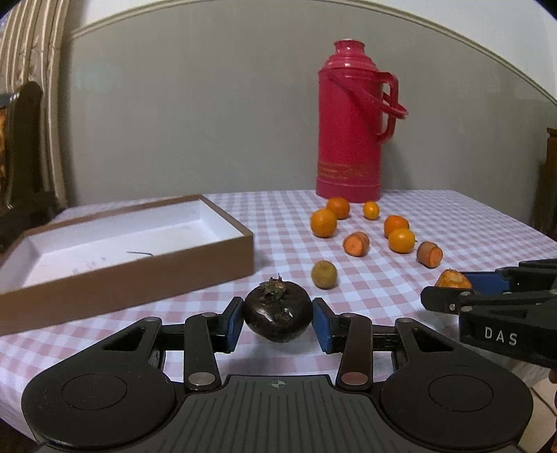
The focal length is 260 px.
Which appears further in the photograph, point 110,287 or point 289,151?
point 289,151

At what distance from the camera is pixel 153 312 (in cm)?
21.1

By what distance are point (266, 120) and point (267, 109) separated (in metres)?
0.026

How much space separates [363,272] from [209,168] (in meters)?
0.492

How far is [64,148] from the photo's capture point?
1.758ft

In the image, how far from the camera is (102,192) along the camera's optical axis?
1.999 ft

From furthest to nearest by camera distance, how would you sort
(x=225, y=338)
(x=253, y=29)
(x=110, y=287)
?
1. (x=253, y=29)
2. (x=110, y=287)
3. (x=225, y=338)

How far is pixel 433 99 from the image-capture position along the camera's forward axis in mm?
596

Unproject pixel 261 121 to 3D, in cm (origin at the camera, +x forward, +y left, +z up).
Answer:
(59.5, 4.1, 29.0)

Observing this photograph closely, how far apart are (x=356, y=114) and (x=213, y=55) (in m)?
0.380

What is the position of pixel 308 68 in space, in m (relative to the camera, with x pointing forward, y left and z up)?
(0.549, -0.075, 0.429)

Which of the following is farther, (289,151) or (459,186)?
(459,186)

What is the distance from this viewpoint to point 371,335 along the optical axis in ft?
0.281

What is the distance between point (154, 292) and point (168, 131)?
504 mm

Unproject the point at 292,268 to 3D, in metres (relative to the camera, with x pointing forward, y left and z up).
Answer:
(0.287, -0.016, -0.032)

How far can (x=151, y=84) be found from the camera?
0.519 m

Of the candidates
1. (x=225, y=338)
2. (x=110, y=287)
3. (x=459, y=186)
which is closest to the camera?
(x=225, y=338)

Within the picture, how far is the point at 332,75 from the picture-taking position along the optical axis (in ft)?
1.444

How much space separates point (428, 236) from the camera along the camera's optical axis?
14.49 inches

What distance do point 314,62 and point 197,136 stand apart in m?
0.353

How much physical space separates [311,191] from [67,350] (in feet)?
1.904

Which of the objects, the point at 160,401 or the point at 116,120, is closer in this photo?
the point at 160,401

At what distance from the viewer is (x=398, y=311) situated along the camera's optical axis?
0.212 m
